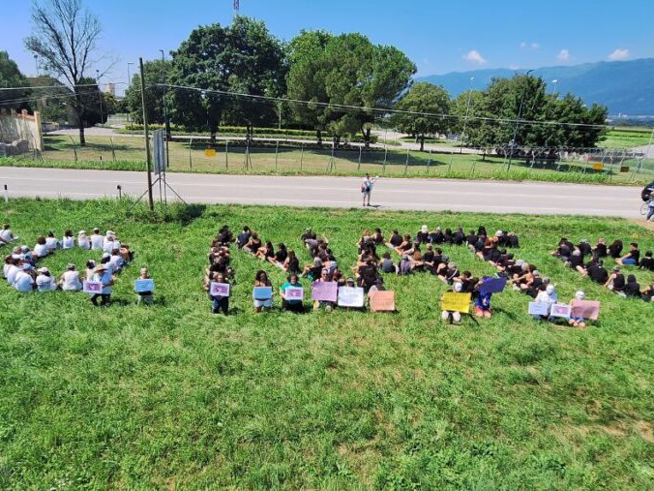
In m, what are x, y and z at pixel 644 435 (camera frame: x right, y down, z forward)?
(5.31, 3.19, 7.88)

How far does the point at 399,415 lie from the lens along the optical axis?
7.73m

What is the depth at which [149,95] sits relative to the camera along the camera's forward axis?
199ft

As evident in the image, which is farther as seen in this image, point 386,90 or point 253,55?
point 253,55

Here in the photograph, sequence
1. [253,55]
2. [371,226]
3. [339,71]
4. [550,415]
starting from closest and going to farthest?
[550,415]
[371,226]
[339,71]
[253,55]

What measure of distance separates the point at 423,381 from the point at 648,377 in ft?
15.5

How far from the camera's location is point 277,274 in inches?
566

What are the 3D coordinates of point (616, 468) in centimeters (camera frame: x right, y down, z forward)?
(438, 338, 709)

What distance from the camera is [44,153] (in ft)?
133

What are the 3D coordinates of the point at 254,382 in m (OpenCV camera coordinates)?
(-1.38, 2.57, 8.29)

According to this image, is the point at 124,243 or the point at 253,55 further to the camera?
the point at 253,55

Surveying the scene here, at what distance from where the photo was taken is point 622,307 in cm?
1313

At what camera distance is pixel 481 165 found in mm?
50795

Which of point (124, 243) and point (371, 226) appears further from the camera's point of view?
point (371, 226)

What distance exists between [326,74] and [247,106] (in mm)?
12719

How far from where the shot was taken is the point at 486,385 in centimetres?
882

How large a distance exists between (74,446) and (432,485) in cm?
527

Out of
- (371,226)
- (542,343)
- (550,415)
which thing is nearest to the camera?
(550,415)

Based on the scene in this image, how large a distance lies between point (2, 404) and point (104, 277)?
4.63 m

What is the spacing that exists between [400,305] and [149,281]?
22.1 feet

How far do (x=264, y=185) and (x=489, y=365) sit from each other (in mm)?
21986

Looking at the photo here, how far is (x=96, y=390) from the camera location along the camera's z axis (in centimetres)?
757

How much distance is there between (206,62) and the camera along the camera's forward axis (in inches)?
2320
